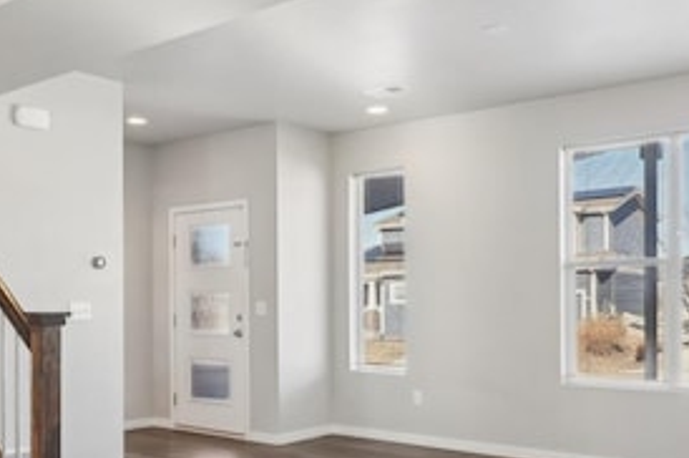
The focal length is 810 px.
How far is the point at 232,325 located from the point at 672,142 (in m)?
3.78

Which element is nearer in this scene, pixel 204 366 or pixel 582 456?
pixel 582 456

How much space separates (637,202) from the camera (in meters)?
6.05

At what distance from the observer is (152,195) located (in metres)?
7.84

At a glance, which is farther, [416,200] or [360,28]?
[416,200]

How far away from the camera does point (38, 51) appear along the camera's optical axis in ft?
12.6

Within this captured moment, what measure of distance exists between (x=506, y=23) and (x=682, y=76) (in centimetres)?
184

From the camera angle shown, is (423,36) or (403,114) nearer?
(423,36)

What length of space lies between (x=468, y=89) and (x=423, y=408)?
8.67 ft

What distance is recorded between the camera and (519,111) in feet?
21.2

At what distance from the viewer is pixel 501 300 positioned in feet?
21.1

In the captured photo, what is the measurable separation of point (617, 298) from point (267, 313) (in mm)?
2778

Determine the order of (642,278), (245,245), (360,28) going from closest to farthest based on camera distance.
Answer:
(360,28)
(642,278)
(245,245)

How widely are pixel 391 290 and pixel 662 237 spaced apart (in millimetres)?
2269

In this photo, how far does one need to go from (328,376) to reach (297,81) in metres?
2.92

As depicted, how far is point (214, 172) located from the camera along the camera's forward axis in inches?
290

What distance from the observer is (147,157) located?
7.85 m

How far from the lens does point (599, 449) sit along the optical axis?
5.94m

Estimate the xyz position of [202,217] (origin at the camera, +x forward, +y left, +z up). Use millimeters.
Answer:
(7471, 1336, 97)

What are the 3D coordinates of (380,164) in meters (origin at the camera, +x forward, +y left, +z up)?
(7.22, -0.30, 0.55)

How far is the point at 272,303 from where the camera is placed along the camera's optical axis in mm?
6865

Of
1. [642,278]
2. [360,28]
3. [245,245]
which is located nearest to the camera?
[360,28]

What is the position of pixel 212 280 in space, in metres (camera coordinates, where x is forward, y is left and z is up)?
(7.32, 1.22, -0.48)
